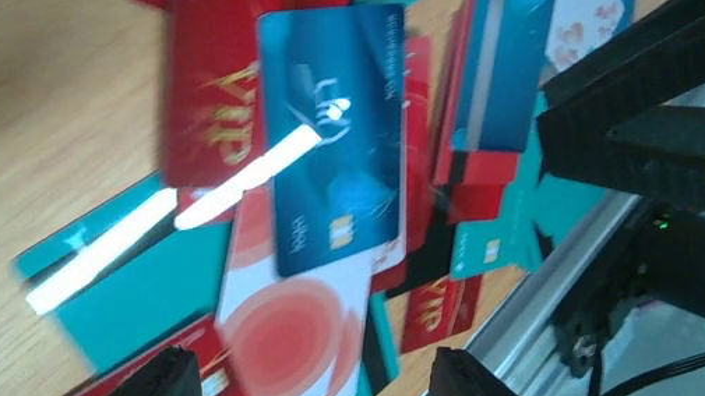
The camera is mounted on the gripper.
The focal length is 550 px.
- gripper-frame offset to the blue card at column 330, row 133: 0.4 centimetres right, then 1.0 centimetres up, then 9.3 centimetres forward
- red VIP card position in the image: column 211, row 35
